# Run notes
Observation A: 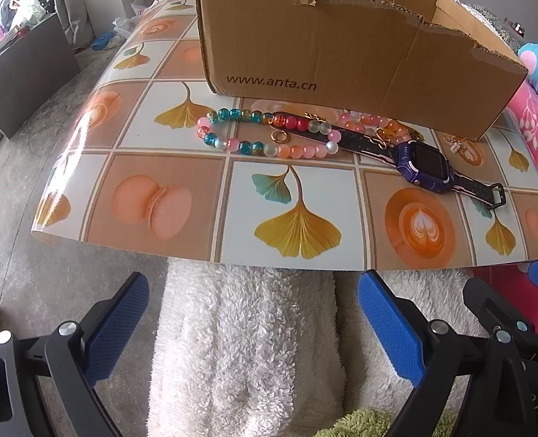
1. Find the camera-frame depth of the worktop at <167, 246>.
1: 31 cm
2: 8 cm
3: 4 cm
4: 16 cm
4
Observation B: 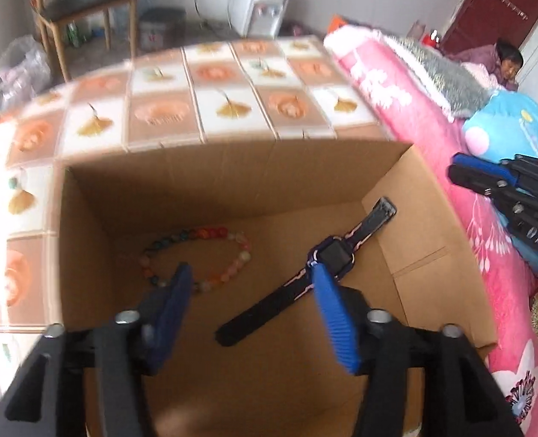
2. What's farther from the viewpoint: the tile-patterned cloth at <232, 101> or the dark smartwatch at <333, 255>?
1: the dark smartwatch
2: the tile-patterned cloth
2
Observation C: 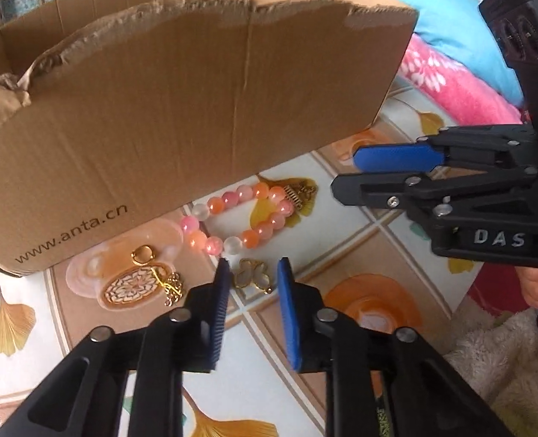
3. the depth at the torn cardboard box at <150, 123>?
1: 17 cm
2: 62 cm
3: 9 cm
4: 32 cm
3
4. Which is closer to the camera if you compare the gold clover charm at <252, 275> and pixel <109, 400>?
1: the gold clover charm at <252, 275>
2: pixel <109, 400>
2
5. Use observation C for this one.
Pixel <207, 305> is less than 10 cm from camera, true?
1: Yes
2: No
1
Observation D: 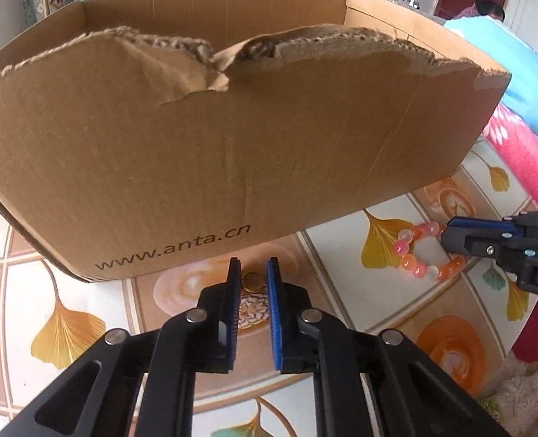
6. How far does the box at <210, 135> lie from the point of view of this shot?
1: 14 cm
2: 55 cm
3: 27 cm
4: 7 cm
4
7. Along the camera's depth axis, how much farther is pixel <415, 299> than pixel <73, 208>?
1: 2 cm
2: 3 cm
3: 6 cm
3
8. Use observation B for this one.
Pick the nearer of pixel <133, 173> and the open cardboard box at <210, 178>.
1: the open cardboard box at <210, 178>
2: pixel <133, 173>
2
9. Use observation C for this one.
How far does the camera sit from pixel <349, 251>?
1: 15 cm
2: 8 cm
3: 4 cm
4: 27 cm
1
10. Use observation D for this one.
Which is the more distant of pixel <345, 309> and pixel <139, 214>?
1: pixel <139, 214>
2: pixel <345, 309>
2
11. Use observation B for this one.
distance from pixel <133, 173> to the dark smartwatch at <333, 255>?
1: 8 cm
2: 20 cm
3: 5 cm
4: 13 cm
2
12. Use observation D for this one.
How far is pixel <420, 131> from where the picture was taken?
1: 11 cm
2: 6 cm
1
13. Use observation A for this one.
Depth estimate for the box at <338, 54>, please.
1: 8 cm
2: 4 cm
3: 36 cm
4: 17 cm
4
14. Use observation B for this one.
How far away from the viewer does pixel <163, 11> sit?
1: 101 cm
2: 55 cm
1
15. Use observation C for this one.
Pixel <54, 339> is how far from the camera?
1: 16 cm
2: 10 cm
2
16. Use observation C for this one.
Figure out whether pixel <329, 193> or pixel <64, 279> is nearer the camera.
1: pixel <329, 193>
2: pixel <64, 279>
2
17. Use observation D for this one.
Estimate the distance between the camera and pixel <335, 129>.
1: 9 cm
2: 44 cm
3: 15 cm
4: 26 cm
1
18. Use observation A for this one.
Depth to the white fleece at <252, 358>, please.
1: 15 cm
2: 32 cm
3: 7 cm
1
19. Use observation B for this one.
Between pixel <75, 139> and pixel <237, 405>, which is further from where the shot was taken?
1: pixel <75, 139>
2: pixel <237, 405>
1
